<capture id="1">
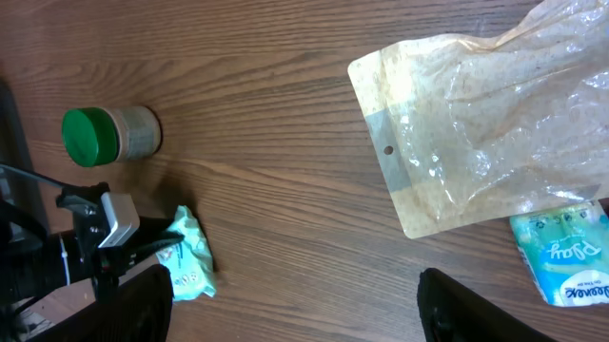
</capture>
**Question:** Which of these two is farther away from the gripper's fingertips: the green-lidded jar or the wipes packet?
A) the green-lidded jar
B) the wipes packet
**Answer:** A) the green-lidded jar

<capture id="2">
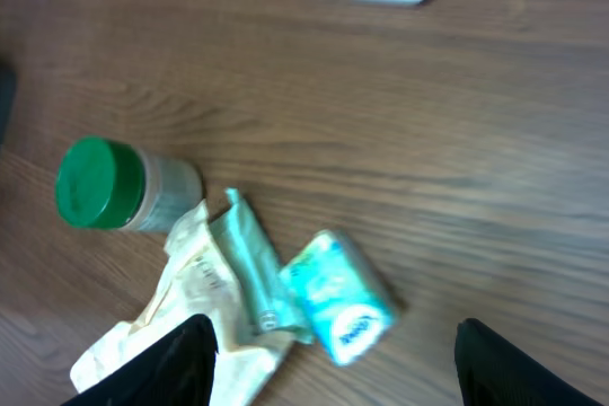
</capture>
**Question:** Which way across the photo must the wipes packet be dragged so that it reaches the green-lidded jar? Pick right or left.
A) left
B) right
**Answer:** A) left

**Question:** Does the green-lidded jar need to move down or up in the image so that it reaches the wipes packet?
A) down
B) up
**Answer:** A) down

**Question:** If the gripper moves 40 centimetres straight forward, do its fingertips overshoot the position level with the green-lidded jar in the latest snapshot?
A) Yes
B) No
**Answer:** A) Yes

